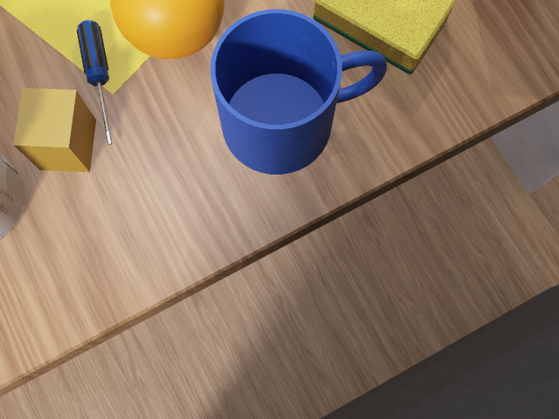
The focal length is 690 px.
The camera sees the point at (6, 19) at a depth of 53 cm.
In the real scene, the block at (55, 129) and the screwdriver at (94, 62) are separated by 8 cm, point to point.
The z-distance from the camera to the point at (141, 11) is 46 cm.
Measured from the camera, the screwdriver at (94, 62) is 51 cm away.
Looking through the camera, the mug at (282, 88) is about 52 cm away.
